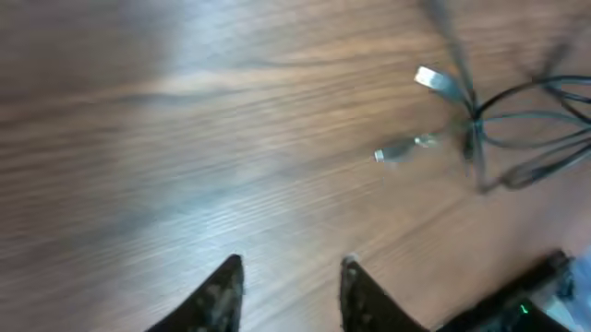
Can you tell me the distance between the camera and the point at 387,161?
0.808 ft

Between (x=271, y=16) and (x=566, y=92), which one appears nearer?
(x=271, y=16)

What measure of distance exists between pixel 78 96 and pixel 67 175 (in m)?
0.042

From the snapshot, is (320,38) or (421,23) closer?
(320,38)

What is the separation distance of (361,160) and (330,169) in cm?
2.8

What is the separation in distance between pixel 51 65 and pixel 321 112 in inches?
5.76

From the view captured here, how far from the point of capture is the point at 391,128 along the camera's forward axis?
235mm

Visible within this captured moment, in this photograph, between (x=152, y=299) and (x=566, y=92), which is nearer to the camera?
(x=152, y=299)

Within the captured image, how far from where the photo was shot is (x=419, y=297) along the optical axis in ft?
1.142

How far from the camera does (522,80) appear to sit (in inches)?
11.09

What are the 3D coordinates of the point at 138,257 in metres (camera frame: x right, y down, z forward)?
(-0.099, 0.057, 0.187)

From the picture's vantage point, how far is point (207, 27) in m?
0.156

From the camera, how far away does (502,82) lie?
0.888 feet

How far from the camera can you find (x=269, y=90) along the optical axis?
18.3cm

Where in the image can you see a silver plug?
[434, 81]

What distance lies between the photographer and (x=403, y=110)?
0.765 feet

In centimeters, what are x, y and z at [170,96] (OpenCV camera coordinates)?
(-6.8, -3.8, 16.1)

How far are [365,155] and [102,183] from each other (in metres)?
0.176
